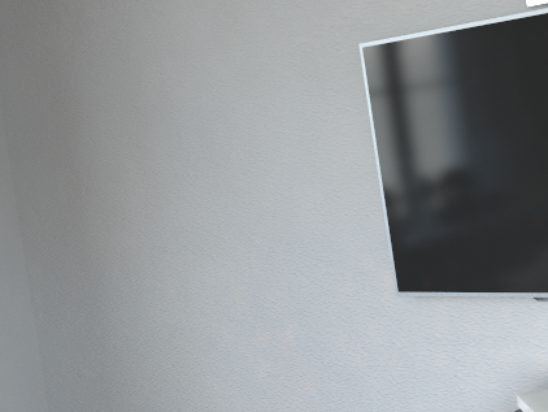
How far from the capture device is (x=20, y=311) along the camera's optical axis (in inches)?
152

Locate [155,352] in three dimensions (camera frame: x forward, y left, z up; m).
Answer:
(3.49, 0.36, -0.44)

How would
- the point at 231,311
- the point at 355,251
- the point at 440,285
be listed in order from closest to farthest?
the point at 440,285 < the point at 355,251 < the point at 231,311

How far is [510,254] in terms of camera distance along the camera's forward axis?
2.54 metres

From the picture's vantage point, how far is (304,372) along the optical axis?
308 cm

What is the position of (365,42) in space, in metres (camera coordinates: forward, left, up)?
(2.76, -0.22, 0.39)

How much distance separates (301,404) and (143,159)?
0.85 m

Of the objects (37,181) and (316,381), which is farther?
(37,181)

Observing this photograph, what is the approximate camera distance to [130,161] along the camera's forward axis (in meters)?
3.43

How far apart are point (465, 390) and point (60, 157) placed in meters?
1.57

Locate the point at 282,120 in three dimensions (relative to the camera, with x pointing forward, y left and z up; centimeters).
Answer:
(298, -2, 22)

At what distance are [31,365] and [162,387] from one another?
2.04 ft

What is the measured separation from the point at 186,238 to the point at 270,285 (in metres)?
0.34

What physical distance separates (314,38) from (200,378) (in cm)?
110

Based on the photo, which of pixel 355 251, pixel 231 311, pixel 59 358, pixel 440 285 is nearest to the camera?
pixel 440 285

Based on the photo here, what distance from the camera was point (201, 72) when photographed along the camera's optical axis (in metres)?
3.16

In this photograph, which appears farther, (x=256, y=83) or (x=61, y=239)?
(x=61, y=239)

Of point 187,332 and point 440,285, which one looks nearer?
point 440,285

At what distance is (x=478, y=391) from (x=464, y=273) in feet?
0.95

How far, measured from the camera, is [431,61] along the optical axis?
259cm

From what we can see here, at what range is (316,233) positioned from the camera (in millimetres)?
2968

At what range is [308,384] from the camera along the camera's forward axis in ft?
10.1

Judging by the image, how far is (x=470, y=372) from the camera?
2.71 meters
